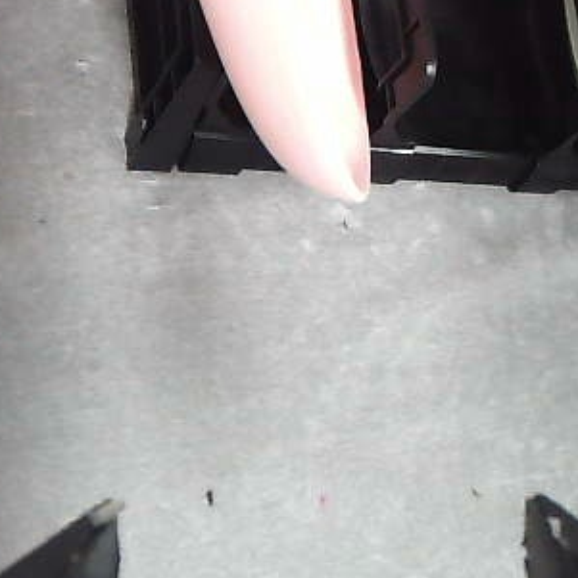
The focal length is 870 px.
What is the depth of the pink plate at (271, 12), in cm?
23.1
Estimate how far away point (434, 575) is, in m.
0.331
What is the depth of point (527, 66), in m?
0.388
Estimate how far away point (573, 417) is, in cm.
37.6
